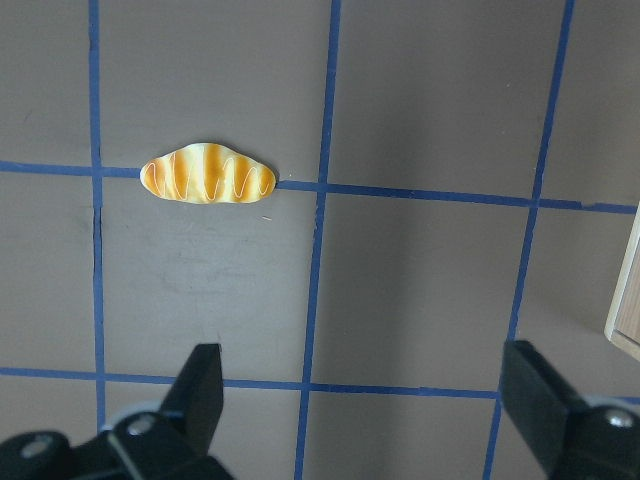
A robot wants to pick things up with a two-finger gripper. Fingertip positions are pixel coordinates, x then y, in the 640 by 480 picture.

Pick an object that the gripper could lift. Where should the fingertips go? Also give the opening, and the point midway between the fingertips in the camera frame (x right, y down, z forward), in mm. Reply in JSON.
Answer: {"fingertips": [[209, 133], [212, 210]], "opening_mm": 81, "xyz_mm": [-124, -69, 495]}

